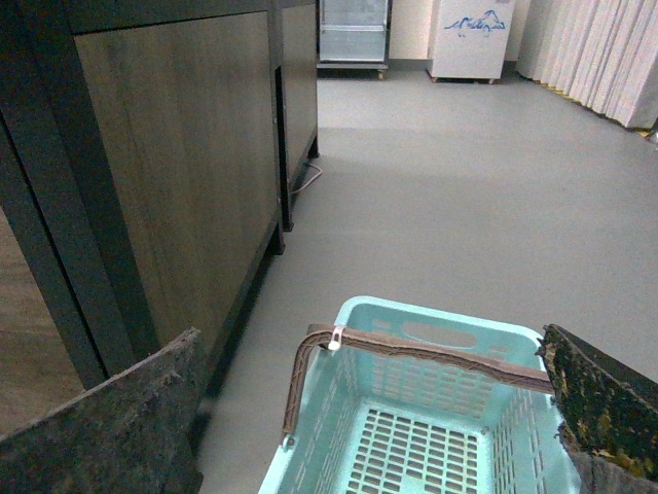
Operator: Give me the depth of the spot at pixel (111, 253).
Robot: 331 mm
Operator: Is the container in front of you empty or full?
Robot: Empty
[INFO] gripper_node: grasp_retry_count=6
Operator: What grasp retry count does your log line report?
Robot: The log line reports a grasp retry count of 6.
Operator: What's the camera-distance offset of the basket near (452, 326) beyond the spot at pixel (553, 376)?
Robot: 495 mm
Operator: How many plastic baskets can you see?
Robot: One
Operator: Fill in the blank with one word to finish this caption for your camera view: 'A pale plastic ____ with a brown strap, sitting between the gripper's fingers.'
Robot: Basket
